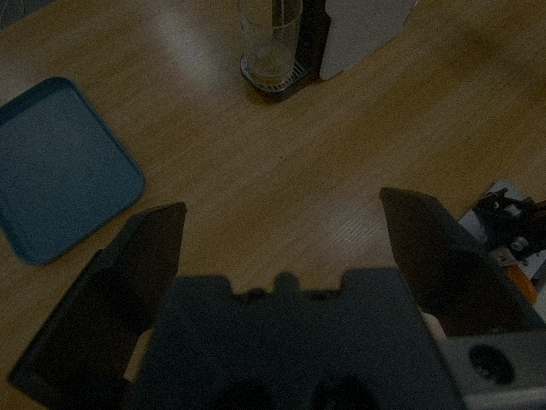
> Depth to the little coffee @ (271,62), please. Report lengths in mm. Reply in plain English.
The little coffee @ (271,62) sits about 312mm away.
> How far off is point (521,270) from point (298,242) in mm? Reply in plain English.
Close to 270mm.
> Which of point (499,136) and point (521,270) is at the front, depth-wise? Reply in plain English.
Point (521,270) is nearer.
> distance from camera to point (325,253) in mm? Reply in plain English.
Close to 318mm.
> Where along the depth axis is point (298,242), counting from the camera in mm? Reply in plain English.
Approximately 320mm.
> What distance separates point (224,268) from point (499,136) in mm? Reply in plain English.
Estimated: 446mm.
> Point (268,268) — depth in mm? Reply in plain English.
It's 310mm away.
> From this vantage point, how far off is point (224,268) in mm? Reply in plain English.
Close to 307mm.
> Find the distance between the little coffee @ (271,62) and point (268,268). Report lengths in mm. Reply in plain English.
They're about 254mm apart.
